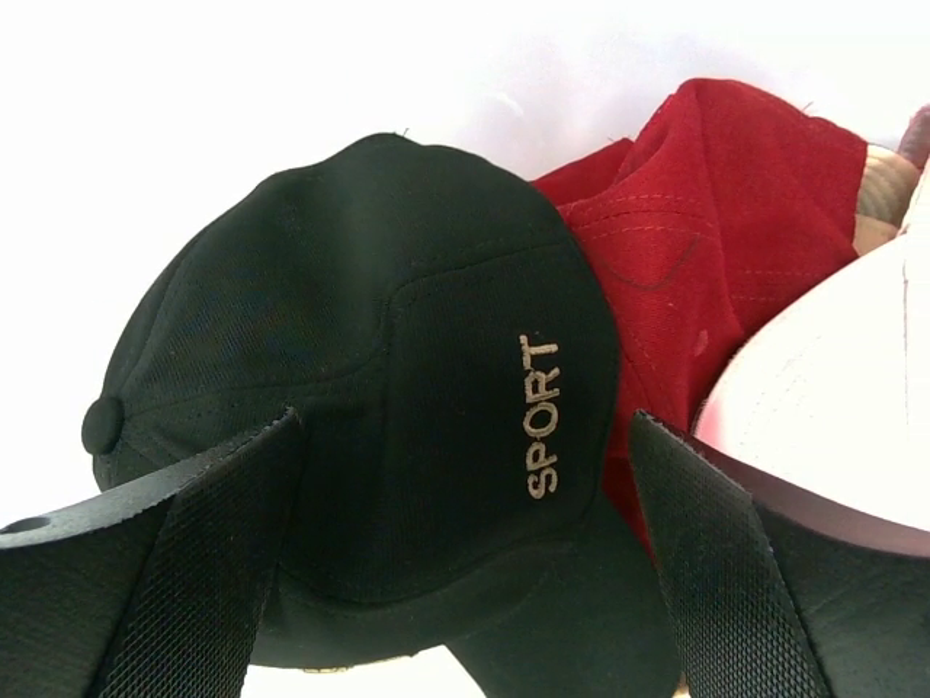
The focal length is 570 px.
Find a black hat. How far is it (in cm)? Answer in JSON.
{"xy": [395, 291], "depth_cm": 15.3}
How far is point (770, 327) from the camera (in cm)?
18.7
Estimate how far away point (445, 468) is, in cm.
15.1
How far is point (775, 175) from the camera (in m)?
0.193
